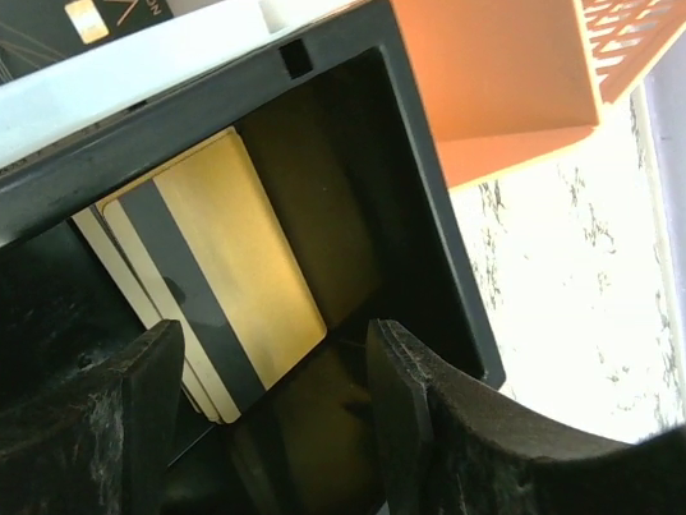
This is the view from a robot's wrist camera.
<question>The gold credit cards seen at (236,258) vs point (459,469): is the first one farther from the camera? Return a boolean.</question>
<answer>True</answer>
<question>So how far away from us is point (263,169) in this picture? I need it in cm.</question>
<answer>Around 18.5 centimeters.</answer>
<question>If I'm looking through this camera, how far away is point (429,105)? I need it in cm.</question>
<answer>Around 22.5 centimeters.</answer>
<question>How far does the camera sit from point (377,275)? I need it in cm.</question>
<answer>Around 17.8 centimeters.</answer>
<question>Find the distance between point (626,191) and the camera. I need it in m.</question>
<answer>Around 0.438 meters.</answer>
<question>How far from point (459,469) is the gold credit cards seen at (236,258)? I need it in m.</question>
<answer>Around 0.127 meters.</answer>
